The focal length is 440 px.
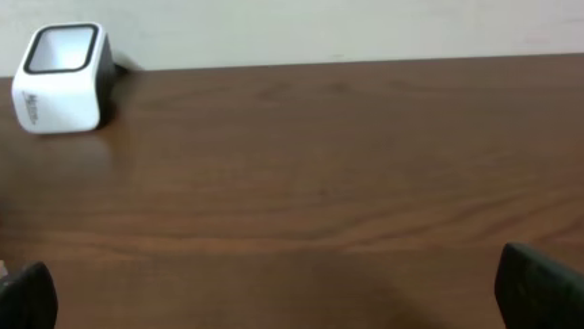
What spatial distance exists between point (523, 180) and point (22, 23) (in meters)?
0.616

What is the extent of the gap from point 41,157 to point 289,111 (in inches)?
10.44

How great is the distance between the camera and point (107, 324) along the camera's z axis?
0.277 meters

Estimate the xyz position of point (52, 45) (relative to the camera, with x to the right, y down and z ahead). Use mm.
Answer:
(-273, -135, 474)

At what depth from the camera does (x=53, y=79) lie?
436 millimetres

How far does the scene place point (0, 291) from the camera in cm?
7.7

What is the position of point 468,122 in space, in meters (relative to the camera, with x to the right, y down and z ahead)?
(0.187, -0.045, 0.478)

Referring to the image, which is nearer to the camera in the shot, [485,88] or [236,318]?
[236,318]

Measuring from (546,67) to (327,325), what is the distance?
0.498 metres

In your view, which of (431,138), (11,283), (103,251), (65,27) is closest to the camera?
(11,283)

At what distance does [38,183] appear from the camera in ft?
1.298

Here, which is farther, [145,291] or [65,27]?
[65,27]

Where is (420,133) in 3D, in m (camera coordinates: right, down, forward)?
(0.132, -0.033, 0.461)

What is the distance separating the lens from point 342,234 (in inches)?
13.47

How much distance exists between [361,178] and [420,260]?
0.328 ft

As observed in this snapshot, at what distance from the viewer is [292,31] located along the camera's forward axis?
0.582m

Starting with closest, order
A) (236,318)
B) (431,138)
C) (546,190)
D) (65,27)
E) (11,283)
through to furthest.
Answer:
(11,283), (236,318), (546,190), (431,138), (65,27)

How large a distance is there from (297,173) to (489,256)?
6.57 inches

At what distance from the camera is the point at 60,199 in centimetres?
37.6

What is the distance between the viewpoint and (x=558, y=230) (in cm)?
34.5

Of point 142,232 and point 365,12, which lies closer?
point 142,232

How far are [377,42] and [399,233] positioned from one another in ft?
1.108

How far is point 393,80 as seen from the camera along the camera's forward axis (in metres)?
0.562
